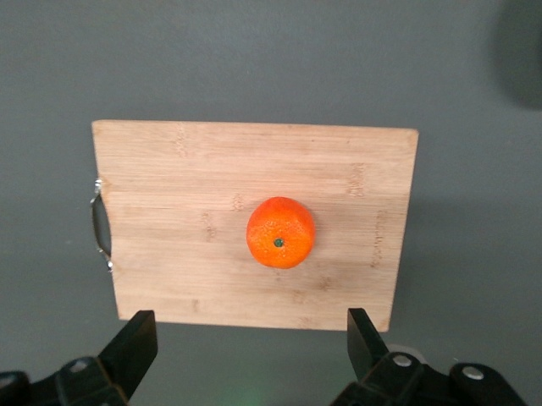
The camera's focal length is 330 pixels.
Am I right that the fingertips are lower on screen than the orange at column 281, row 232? Yes.
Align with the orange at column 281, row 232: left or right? Right, judging by the image.
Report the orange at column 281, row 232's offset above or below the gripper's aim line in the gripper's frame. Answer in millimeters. Shift 26 millimeters up.
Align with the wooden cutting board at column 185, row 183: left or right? Left, judging by the image.
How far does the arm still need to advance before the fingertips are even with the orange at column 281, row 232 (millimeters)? About 141 millimeters.
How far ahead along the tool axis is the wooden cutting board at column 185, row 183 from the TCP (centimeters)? Approximately 19.4 centimeters.
